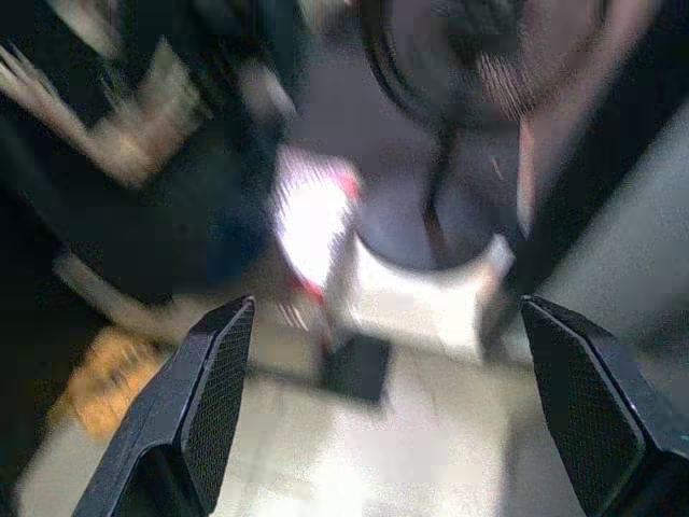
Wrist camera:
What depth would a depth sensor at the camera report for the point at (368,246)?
about 34.1 inches
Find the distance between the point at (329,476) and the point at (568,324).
about 26.2 inches
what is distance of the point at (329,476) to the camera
about 26.3 inches
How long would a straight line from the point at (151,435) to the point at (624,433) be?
about 3.0 inches
